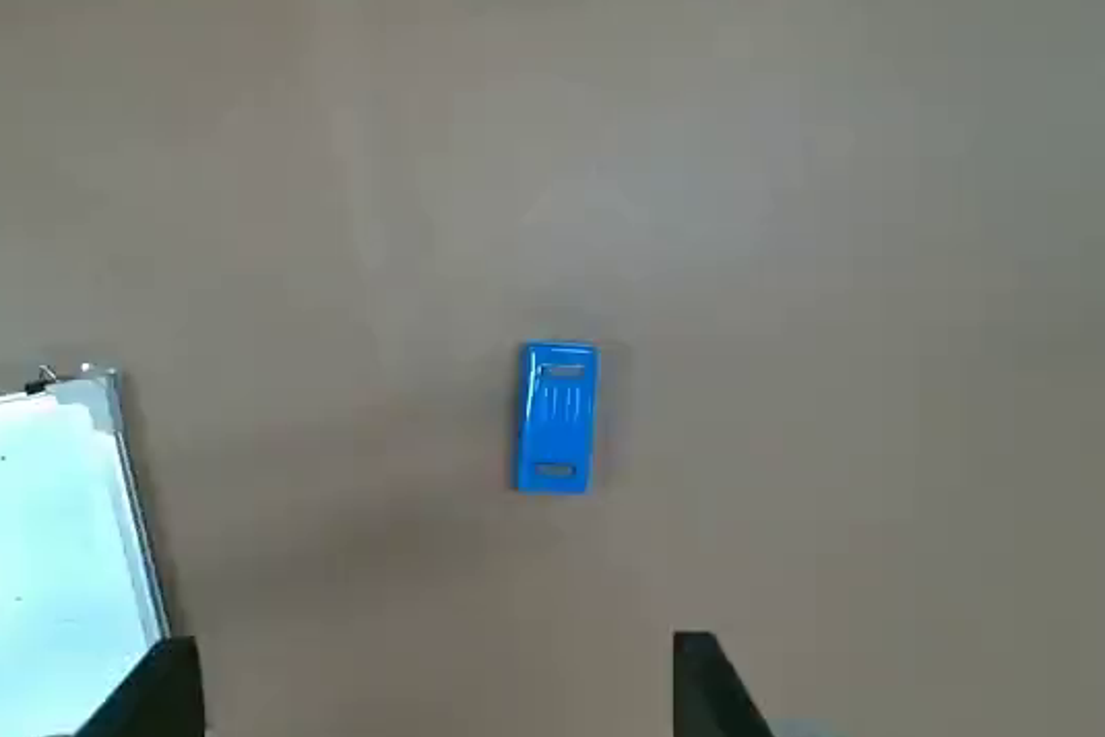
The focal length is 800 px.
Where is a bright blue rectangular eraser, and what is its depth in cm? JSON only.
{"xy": [560, 370], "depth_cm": 56.7}
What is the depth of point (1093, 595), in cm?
61.1
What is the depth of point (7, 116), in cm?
59.7
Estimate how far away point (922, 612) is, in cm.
61.5
